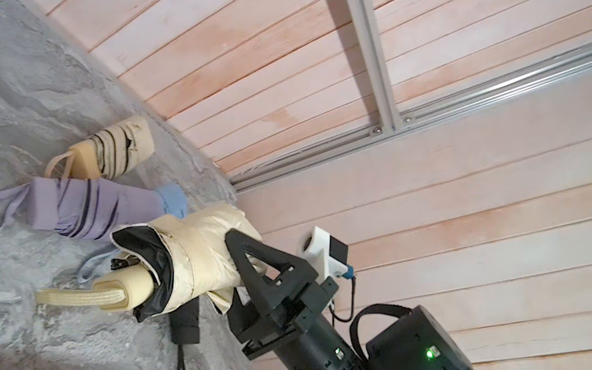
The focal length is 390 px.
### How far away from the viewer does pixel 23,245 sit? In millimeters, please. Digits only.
344

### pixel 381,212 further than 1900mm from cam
Nope.

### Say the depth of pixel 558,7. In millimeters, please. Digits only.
715

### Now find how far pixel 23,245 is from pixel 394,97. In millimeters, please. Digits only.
648

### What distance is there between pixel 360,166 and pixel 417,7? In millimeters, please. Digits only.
313

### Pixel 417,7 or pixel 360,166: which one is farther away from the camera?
pixel 360,166

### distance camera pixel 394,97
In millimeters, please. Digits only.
774

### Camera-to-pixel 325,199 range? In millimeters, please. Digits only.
876

